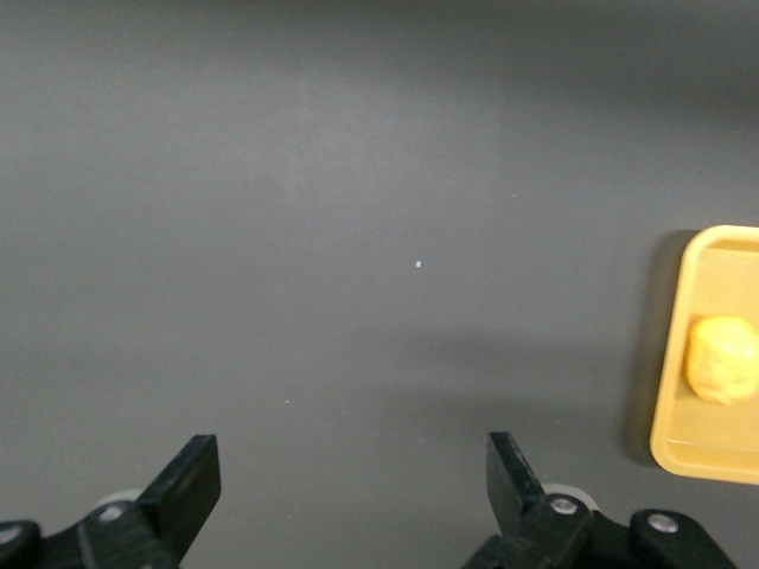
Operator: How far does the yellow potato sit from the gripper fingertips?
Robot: 43.6 cm
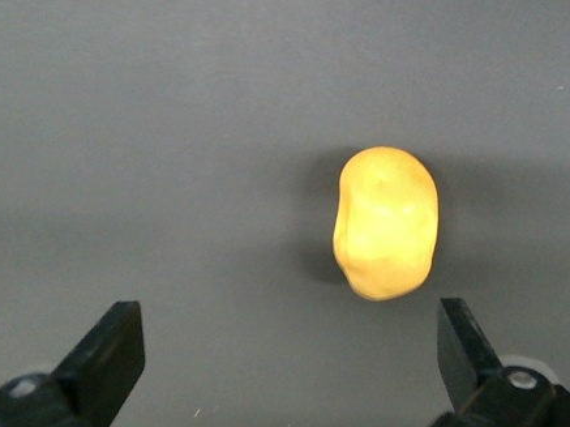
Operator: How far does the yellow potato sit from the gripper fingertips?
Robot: 13.0 cm
